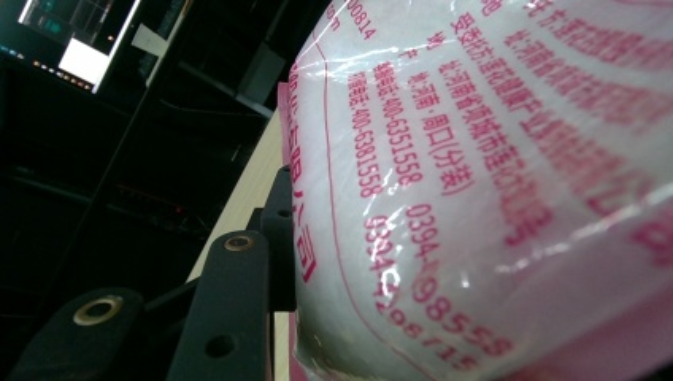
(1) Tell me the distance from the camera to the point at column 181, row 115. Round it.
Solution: 1.6 m
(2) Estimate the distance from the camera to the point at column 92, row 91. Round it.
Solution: 1.8 m
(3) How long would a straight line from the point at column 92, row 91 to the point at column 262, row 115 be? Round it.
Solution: 0.9 m
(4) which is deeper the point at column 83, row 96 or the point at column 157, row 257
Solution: The point at column 83, row 96
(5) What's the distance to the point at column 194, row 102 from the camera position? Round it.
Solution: 1.7 m
